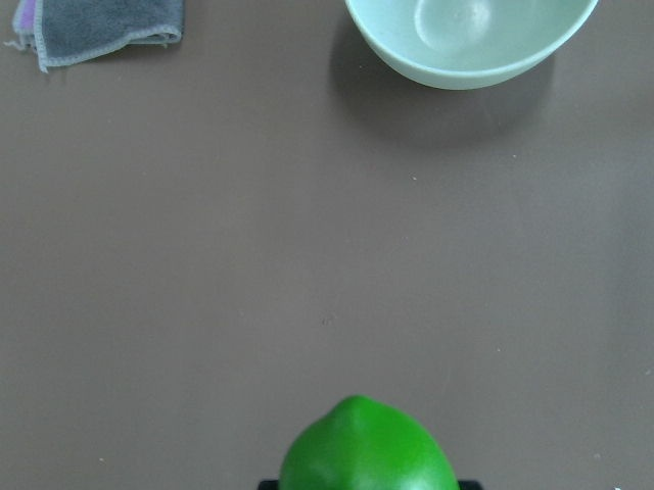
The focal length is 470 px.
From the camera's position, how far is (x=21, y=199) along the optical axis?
1.079ft

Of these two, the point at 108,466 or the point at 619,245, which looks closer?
the point at 619,245

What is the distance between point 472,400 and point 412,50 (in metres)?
0.208

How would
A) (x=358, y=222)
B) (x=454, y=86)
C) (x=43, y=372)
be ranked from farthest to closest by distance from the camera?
1. (x=43, y=372)
2. (x=358, y=222)
3. (x=454, y=86)

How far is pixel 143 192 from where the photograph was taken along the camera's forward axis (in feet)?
1.033

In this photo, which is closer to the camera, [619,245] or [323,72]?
[619,245]

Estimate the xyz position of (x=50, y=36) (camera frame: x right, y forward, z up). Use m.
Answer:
(-0.196, 0.332, 0.147)

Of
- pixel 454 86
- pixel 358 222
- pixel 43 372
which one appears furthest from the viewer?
pixel 43 372

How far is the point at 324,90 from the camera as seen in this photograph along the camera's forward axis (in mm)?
304

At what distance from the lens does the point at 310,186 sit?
11.69 inches

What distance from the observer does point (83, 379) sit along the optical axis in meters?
0.304

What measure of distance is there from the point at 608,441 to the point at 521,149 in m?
0.168

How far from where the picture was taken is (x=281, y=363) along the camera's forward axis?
11.23 inches

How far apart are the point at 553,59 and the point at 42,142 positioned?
342mm

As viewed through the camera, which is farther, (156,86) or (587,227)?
(156,86)

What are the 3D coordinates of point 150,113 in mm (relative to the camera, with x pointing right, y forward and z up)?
(-121, 322, 88)

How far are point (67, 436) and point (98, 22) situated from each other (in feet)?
0.912

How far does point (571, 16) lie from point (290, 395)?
0.831ft

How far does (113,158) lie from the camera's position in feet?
1.055

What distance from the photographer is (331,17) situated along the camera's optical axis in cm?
31.0

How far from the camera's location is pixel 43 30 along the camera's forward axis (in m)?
0.332

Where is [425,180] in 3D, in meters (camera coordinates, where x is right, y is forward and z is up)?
(0.059, 0.286, 0.038)

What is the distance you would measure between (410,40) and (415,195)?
95 mm
